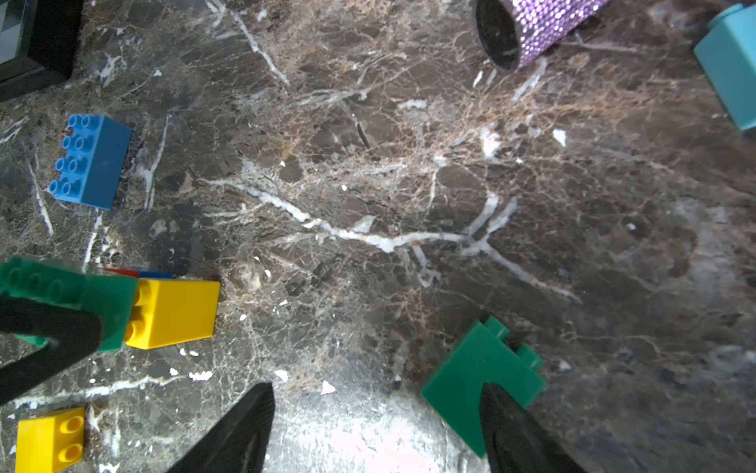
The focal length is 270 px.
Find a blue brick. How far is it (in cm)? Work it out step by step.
Position in the image: (95, 146)
Opposite edges: (78, 203), (102, 115)
Apparent span = √((102 − 78)² + (203 − 115)²) = 91 px
Real span ≈ 6.3 cm
Depth = focal length × real span / apparent span = 270 × 6.3 / 91 = 18.7 cm
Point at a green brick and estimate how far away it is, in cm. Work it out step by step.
Position in the image: (481, 362)
Opposite edges: (448, 423), (513, 351)
Apparent span = √((513 − 448)² + (423 − 351)²) = 97 px
Real span ≈ 3.9 cm
Depth = focal length × real span / apparent span = 270 × 3.9 / 97 = 10.9 cm
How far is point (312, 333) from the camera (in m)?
0.148
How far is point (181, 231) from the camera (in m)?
0.186
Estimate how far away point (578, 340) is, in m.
0.114
